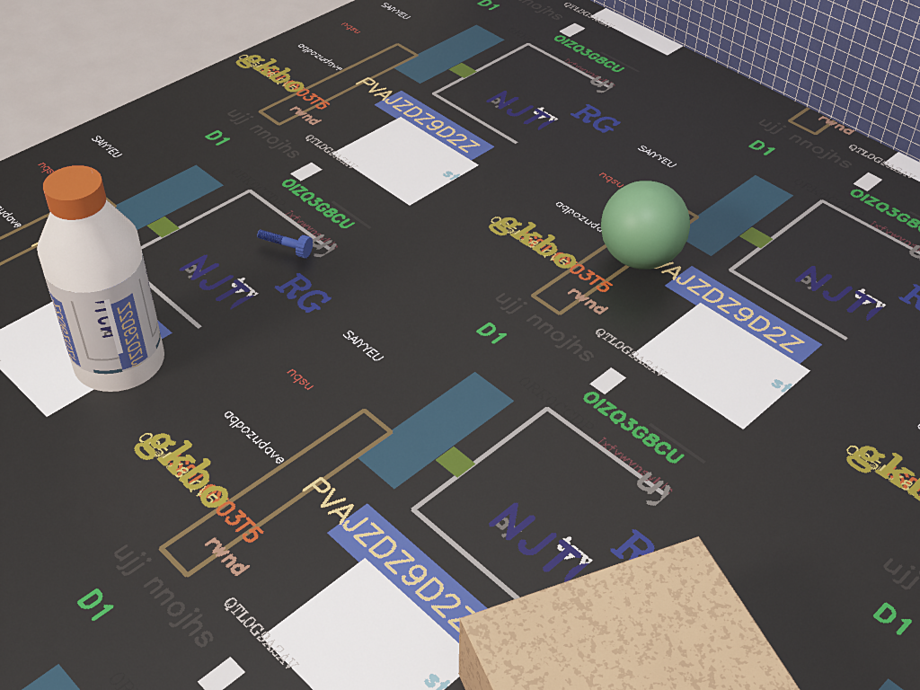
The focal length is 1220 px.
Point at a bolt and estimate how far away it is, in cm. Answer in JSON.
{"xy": [298, 244], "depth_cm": 79.0}
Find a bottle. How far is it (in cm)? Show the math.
Location: (98, 284)
Edges: (49, 290), (144, 266)
Span in pixels = sqrt((144 - 49)^2 + (290 - 266)^2) = 98 px
Physical span: about 5.3 cm
Distance = focal length * physical span / span in pixels = 1220 * 5.3 / 98 = 66.0 cm
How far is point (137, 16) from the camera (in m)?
2.724
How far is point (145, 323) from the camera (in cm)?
69.6
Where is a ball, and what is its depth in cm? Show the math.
Location: (645, 225)
Edges: (613, 256), (676, 193)
Span in pixels = sqrt((676 - 613)^2 + (256 - 193)^2) = 89 px
Physical span: about 5.5 cm
Distance = focal length * physical span / span in pixels = 1220 * 5.5 / 89 = 75.4 cm
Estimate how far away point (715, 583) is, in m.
0.564
